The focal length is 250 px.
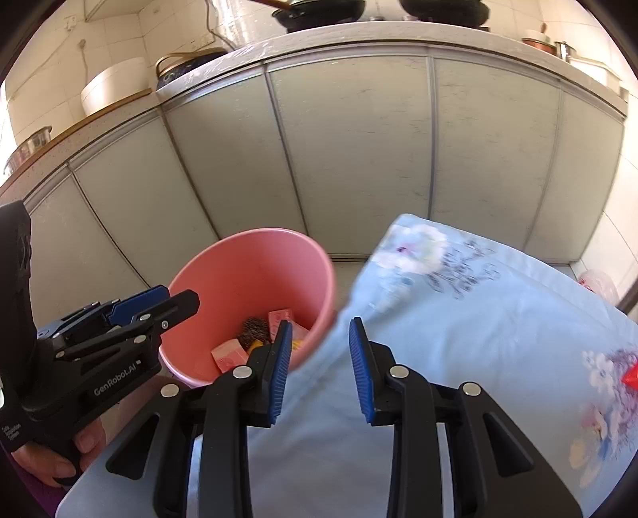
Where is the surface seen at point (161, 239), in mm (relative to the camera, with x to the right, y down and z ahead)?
(-488, -71, 641)

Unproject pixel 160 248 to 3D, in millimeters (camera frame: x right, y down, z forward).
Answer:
(-488, -45, 637)

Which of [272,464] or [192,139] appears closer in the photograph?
[272,464]

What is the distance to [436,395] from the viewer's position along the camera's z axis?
0.07 metres

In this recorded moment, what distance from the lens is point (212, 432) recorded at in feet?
0.16

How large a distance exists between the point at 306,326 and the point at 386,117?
1.648 feet

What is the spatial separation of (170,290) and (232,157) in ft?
1.71

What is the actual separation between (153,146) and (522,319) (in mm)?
896

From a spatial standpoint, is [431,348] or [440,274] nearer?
[431,348]

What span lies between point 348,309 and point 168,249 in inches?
26.92

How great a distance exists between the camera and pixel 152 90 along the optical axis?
463 mm

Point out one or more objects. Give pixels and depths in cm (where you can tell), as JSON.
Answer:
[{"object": "red wrapper", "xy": [629, 377]}, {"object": "blue floral tablecloth", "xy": [458, 339], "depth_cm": 18.4}, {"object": "bucket", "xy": [255, 259], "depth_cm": 35.6}]

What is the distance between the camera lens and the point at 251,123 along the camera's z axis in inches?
22.50

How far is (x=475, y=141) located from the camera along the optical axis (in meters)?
0.47

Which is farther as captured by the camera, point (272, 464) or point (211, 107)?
point (211, 107)

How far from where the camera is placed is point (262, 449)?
0.14 meters

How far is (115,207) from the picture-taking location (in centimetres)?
46.4

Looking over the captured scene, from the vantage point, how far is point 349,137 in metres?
0.56
